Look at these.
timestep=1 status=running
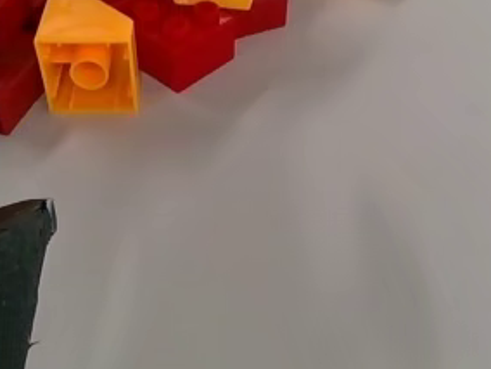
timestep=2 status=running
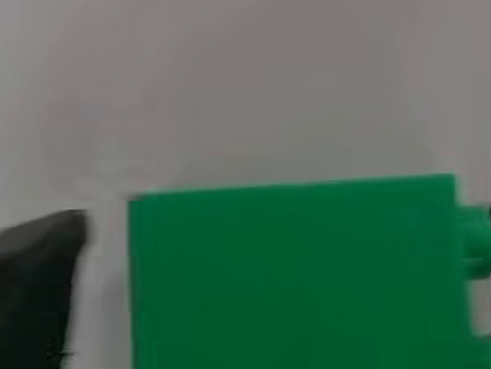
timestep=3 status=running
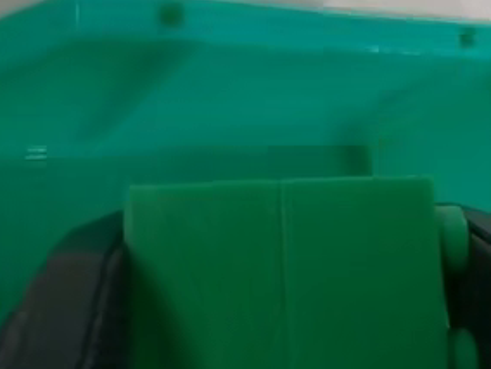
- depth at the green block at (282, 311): 84 millimeters
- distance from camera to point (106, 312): 72 millimeters
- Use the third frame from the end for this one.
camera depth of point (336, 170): 212 millimeters
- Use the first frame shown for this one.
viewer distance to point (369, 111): 232 millimeters
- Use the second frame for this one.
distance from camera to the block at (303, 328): 78 millimeters
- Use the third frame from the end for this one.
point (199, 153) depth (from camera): 217 millimeters
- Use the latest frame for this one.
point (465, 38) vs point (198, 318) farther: point (465, 38)
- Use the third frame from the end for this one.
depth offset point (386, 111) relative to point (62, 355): 66 millimeters
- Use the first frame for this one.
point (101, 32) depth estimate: 207 millimeters
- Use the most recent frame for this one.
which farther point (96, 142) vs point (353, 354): point (96, 142)
